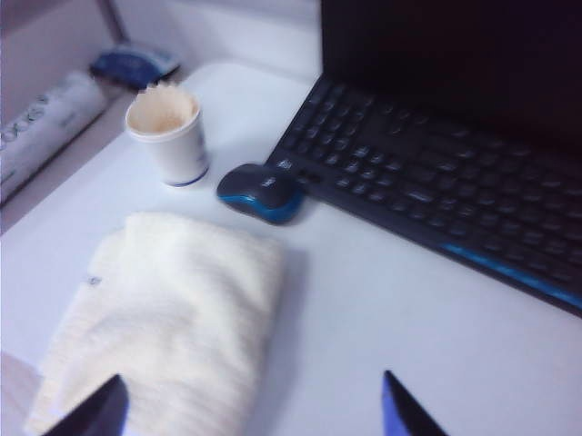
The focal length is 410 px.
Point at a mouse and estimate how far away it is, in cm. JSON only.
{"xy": [260, 192], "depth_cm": 40.9}
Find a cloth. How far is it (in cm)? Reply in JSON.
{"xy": [168, 319], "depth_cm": 32.8}
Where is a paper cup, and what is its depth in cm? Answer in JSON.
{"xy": [168, 136], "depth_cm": 39.3}
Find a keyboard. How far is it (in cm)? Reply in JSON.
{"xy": [437, 195], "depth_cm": 39.7}
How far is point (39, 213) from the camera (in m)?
0.46
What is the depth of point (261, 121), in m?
0.53
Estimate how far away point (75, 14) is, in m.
0.64
